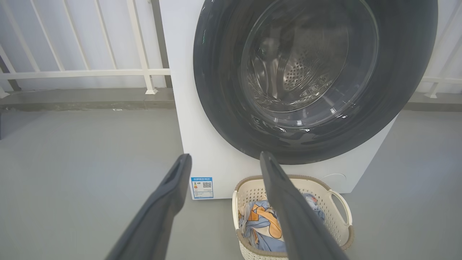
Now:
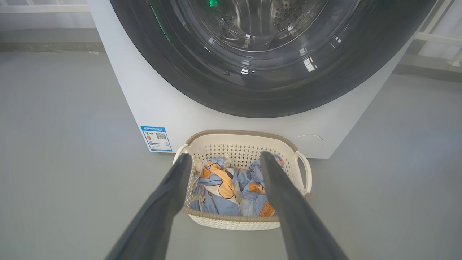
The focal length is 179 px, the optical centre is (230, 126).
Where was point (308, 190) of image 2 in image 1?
[350, 223]
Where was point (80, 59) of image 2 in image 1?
[105, 115]
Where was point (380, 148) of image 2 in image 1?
[390, 179]
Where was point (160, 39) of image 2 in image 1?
[228, 111]
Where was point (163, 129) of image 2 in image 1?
[210, 178]
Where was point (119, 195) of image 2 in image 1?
[171, 246]
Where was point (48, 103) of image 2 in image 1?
[82, 160]
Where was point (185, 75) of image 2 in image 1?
[243, 135]
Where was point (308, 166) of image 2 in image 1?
[345, 202]
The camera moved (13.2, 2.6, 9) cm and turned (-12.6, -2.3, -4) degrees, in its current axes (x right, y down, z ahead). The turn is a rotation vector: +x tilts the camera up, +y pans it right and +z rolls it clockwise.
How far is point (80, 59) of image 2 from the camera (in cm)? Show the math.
Same point in image 1: (105, 115)
Lens distortion: too large to triangulate
Depth by eye ≈ 93.8 cm
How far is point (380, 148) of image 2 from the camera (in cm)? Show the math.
Same point in image 1: (390, 179)
Lens distortion: too large to triangulate
Depth by eye ≈ 62.7 cm
